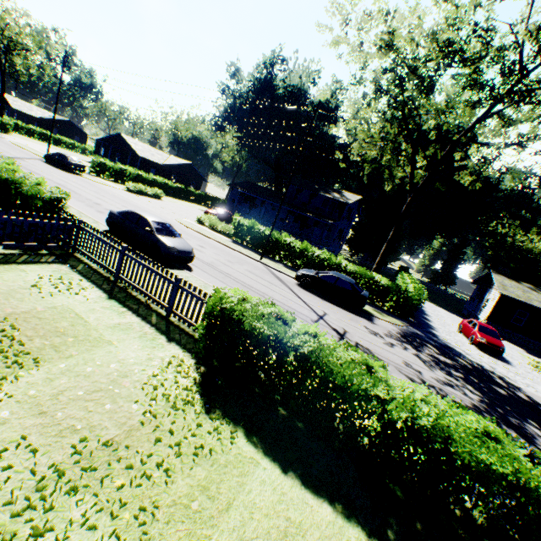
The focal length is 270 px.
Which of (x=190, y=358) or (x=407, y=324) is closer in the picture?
(x=190, y=358)

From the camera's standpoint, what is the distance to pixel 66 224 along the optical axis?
30.6ft

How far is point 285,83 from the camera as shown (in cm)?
5256

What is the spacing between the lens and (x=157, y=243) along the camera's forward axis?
478 inches

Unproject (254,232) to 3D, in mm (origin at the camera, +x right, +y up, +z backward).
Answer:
(-1504, 3510, -24688)

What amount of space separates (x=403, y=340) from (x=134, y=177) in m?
40.5

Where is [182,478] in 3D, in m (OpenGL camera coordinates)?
(-1.28, -3.01, -3.93)

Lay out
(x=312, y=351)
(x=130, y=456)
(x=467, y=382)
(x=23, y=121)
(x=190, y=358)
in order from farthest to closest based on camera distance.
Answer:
(x=23, y=121)
(x=467, y=382)
(x=190, y=358)
(x=312, y=351)
(x=130, y=456)

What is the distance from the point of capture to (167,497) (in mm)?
3631

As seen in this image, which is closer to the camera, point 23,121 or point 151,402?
point 151,402

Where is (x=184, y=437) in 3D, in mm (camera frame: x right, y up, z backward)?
(-1435, -2792, -4523)

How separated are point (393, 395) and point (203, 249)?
1490 cm

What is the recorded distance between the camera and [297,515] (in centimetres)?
402

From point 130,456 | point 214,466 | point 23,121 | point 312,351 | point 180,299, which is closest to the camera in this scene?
point 130,456

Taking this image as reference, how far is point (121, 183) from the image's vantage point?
125 ft

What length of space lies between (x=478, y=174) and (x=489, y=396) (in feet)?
160

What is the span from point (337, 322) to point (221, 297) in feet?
28.4

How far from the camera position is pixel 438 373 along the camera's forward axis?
11.9 meters

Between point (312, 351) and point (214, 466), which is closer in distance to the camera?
point (214, 466)

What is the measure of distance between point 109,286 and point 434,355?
1527 cm

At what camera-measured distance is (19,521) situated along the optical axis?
2908 mm

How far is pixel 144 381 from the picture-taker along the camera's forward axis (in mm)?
5387

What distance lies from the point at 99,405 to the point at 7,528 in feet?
5.82
